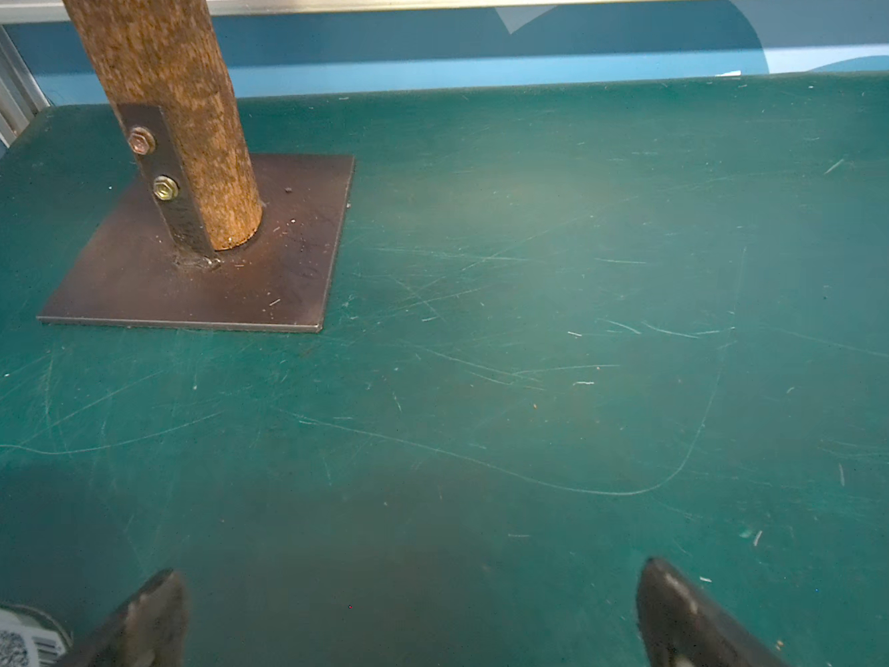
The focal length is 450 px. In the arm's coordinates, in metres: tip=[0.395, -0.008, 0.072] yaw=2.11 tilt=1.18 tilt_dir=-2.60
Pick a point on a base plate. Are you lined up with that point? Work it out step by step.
Base plate: at (261, 299)
Where the gripper would land if lowered straight down: (408, 629)
Offset right in the image ≈ -0.073 m
Offset up in the image ≈ 0.131 m
Image right, in the arm's axes = (cos(yaw), sin(yaw)) = (cos(2.11), sin(2.11)) = (-0.513, 0.858)
Image up, in the arm's axes = (-sin(yaw), cos(yaw)) = (-0.858, -0.513)
Move = offset right · image right + offset up · image up = -0.073 · (-0.513, 0.858) + 0.131 · (-0.858, -0.513) = (-0.075, -0.130) m
Target = tip + move = (0.395, -0.008) + (-0.075, -0.130) = (0.320, -0.138) m
Distance to move = √((-0.075)² + (-0.130)²) = 0.150 m
Lined up (within 0.02 m)? 0.150 ≥ 0.02, so no
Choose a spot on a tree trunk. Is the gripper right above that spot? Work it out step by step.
Tree trunk: at (150, 57)
Where the gripper would land if lowered straight down: (408, 629)
Offset right in the image ≈ -0.103 m
Offset up in the image ≈ 0.169 m
Image right, in the arm's axes = (cos(yaw), sin(yaw)) = (cos(2.11), sin(2.11)) = (-0.513, 0.858)
Image up, in the arm's axes = (-sin(yaw), cos(yaw)) = (-0.858, -0.513)
Move = offset right · image right + offset up · image up = -0.103 · (-0.513, 0.858) + 0.169 · (-0.858, -0.513) = (-0.092, -0.175) m
Target = tip + move = (0.395, -0.008) + (-0.092, -0.175) = (0.303, -0.183) m
Distance to move = √((-0.092)² + (-0.175)²) = 0.198 m
Lined up (within 0.02 m)? 0.198 ≥ 0.02, so no
